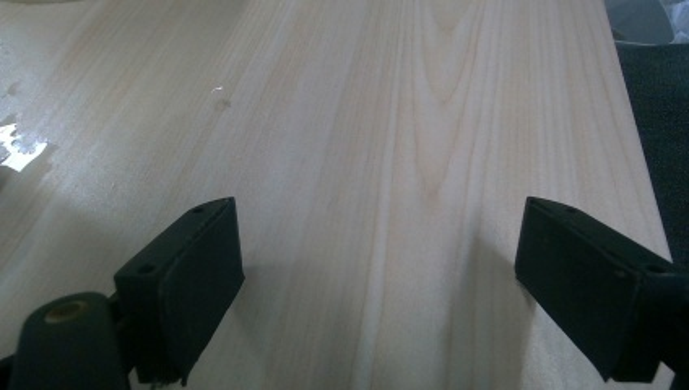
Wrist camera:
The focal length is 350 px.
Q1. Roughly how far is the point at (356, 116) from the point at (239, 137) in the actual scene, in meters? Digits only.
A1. 0.043

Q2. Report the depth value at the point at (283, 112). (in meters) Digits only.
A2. 0.132

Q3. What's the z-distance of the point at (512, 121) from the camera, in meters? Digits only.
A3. 0.131

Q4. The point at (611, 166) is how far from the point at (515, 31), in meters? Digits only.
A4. 0.074

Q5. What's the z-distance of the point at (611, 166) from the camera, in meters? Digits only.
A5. 0.122

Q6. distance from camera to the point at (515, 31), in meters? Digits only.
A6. 0.156

